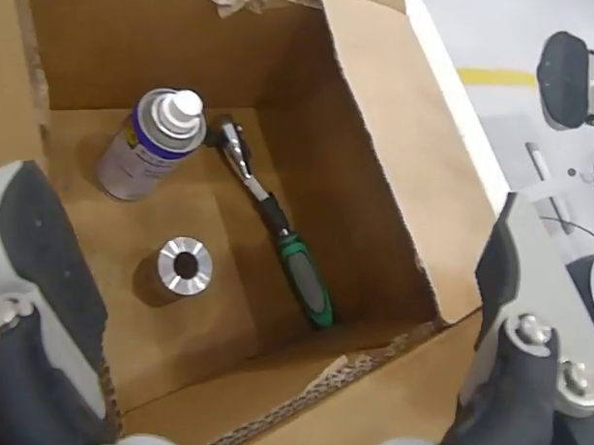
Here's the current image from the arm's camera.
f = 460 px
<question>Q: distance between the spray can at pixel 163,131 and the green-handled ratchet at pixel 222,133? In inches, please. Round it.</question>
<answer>Approximately 5 inches.</answer>
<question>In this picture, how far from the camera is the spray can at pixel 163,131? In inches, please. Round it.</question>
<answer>I'd say 11 inches.</answer>
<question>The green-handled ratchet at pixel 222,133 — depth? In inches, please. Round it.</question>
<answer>Depth: 16 inches.</answer>
